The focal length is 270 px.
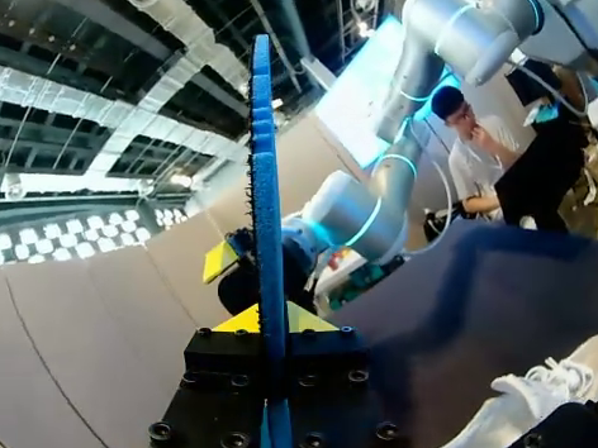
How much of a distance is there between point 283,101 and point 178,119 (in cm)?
335.1

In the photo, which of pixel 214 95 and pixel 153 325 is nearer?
pixel 153 325

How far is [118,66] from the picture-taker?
3.331 meters

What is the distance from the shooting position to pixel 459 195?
1349 mm

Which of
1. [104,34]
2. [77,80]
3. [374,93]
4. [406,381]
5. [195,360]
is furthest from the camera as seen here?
[77,80]

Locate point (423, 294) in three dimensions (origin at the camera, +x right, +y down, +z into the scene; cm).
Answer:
(36.5, 21.0, 70.6)

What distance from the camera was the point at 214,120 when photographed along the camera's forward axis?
6447 millimetres

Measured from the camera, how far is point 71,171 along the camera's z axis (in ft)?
13.633

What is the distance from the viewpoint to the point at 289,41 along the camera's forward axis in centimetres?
536.0

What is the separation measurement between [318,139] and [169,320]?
2117mm

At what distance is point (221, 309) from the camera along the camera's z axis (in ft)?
8.331

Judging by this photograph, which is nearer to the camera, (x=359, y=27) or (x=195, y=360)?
(x=195, y=360)

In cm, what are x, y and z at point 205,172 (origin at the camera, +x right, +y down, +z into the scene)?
(-278.4, -151.9, 758.7)

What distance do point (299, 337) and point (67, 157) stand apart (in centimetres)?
647.3

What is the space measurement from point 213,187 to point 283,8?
534.2 cm

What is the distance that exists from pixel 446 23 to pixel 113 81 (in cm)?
539.3

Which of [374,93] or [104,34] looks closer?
[374,93]

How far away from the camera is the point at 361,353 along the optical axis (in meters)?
0.075

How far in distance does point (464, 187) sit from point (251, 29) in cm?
544.3

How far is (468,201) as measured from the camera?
1.308 meters

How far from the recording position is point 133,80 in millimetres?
3844

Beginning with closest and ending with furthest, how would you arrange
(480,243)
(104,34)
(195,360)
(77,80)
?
(195,360) → (480,243) → (104,34) → (77,80)

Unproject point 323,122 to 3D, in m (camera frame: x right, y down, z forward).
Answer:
(0.215, -0.838, 2.102)
